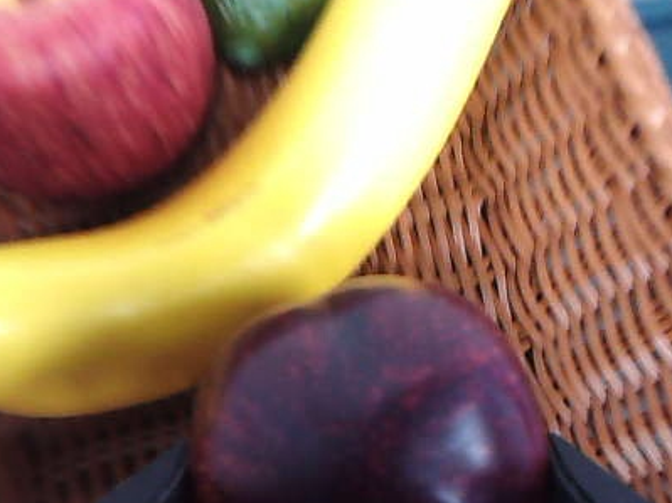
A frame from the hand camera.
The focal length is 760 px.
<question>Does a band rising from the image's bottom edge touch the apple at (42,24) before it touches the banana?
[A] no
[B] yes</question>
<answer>A</answer>
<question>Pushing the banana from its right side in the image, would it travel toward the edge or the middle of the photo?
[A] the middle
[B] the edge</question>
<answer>B</answer>
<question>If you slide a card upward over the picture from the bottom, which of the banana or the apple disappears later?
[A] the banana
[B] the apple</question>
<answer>B</answer>
